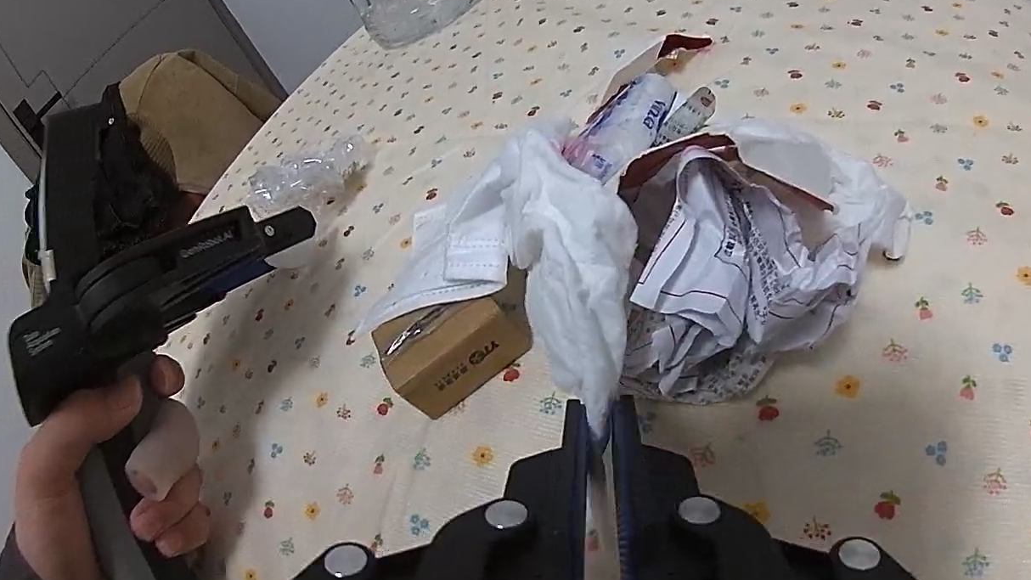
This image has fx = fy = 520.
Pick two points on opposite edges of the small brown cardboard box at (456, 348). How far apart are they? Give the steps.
True span ≈ 3.3 cm
Edge pixels: (437, 306), (475, 391)
Apparent span = √((475 - 437)² + (391 - 306)²) = 93 px
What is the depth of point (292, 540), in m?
0.161
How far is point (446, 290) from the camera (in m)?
0.171
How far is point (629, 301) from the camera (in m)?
0.126
